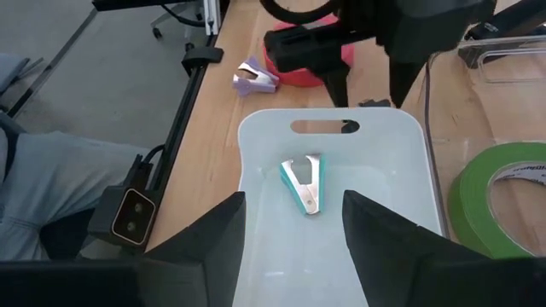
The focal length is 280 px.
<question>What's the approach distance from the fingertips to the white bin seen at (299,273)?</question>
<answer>Around 8.6 cm forward.</answer>
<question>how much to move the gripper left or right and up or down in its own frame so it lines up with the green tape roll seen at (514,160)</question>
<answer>Go 19.2 cm to the right and 2.8 cm down.</answer>
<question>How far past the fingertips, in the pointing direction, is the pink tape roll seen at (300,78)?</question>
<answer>That'd be 25.3 cm.</answer>
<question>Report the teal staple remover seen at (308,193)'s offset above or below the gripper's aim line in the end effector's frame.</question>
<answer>The gripper should go 6.5 cm down.</answer>
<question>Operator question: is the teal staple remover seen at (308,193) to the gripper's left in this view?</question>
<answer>Nope.</answer>
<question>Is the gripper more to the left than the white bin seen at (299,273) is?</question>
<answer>Yep.</answer>
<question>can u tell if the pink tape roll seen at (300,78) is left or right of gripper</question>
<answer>My answer: right.</answer>
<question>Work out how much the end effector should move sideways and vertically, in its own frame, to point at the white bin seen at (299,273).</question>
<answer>The sideways and vertical offset from the gripper's axis to the white bin seen at (299,273) is 1.3 cm to the right and 11.8 cm down.</answer>
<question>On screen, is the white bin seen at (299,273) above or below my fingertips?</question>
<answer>The white bin seen at (299,273) appears below the fingertips in the shot.</answer>
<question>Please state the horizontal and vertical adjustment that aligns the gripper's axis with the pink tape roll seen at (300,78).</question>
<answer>The alignment correction needed for the pink tape roll seen at (300,78) in the tool frame is 2.6 cm to the right and 2.6 cm up.</answer>
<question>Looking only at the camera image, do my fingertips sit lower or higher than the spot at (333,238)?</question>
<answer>In the camera image, the fingertips appear higher than the spot at (333,238).</answer>
